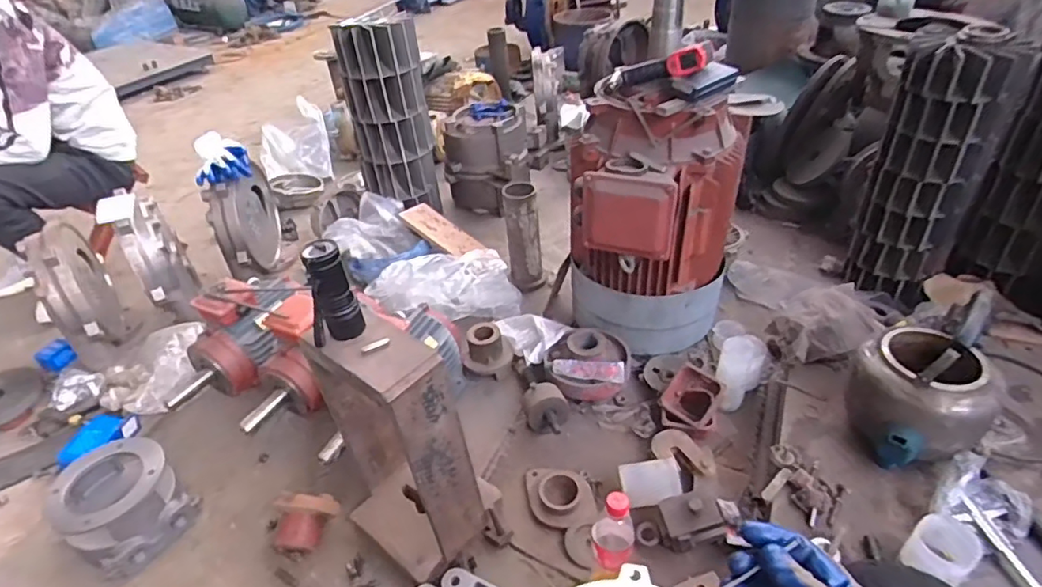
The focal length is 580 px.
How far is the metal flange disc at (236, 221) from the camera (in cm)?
164.0
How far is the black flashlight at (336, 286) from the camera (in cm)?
78.8
